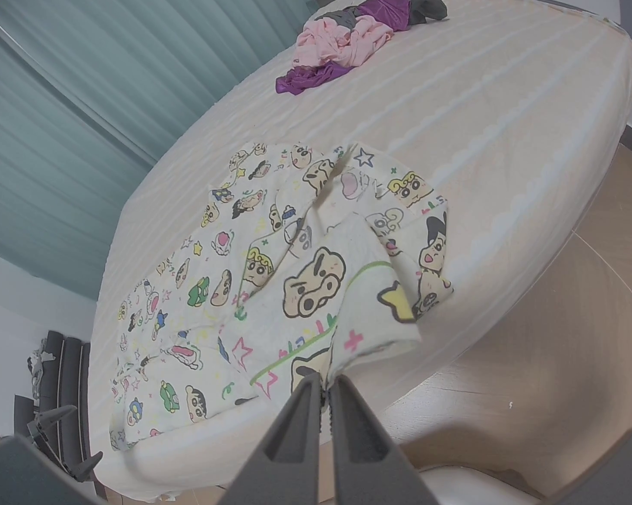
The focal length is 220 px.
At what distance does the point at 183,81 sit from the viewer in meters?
1.115

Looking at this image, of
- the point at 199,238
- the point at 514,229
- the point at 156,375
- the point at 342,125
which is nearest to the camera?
the point at 514,229

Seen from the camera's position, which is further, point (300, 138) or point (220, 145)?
point (220, 145)

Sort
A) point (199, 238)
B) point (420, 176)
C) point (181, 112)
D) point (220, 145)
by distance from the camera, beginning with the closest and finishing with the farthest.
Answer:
point (420, 176) → point (199, 238) → point (220, 145) → point (181, 112)

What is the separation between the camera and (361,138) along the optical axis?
0.286 m

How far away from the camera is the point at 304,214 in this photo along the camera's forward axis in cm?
25.2

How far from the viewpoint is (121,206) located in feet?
4.629

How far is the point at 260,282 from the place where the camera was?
23.6cm

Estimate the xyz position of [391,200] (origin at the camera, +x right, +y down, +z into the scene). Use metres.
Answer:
(0.074, -0.051, 0.208)

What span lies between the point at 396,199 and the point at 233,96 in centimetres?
108.1

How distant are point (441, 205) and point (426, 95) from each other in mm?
228

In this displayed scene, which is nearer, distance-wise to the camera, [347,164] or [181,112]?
[347,164]

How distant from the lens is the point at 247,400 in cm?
17.9

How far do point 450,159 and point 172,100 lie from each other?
1.715 m

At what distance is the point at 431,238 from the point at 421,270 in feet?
0.099

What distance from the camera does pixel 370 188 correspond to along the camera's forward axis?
233 mm

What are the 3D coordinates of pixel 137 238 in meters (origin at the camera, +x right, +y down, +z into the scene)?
(-0.585, -0.053, 0.611)

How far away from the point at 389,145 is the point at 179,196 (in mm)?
550

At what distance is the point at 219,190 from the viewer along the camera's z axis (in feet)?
1.260

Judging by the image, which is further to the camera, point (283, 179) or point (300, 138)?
point (300, 138)

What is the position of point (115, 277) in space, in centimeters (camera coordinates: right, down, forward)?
(-69.4, 7.8, 60.4)

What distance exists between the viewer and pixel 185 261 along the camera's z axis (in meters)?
0.363

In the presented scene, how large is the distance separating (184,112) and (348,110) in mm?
1502
